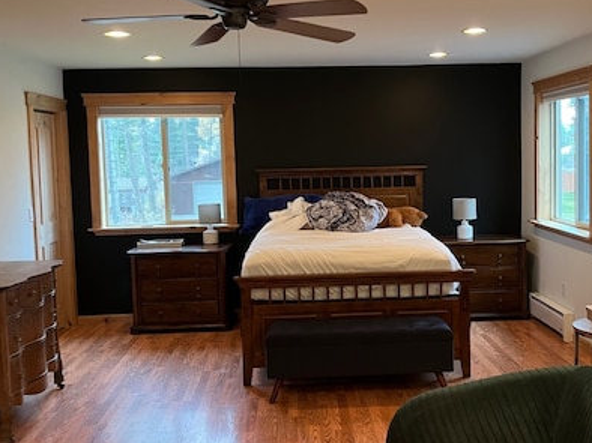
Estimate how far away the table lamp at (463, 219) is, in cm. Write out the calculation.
Edge pixels: (464, 197), (465, 241)
Actual span ≈ 40.1 cm
Span in the image = √((465 - 464)² + (241 - 197)²) = 44 px
Focal length ≈ 650 px
Distance from the camera = focal length × actual span / span in the image = 650 × 40.1 / 44 = 592.4 cm
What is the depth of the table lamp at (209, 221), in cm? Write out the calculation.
Edge pixels: (209, 203), (210, 244)
Actual span ≈ 39.5 cm
Span in the image = √((210 - 209)² + (244 - 203)²) = 41 px
Distance from the camera = focal length × actual span / span in the image = 650 × 39.5 / 41 = 626.2 cm
